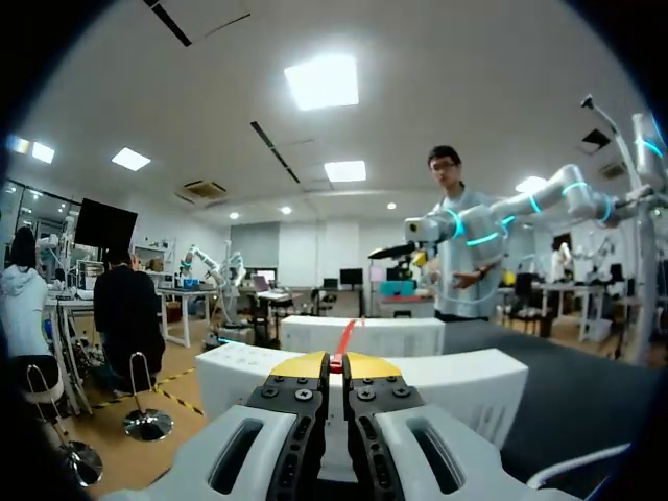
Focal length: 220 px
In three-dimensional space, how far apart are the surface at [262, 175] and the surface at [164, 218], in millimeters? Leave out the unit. 2610
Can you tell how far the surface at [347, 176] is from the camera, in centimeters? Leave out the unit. 340.5
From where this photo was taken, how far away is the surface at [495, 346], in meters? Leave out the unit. 0.447
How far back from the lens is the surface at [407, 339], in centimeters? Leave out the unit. 33.1
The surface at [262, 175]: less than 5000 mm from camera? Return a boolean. true
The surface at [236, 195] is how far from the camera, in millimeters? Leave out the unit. 4041
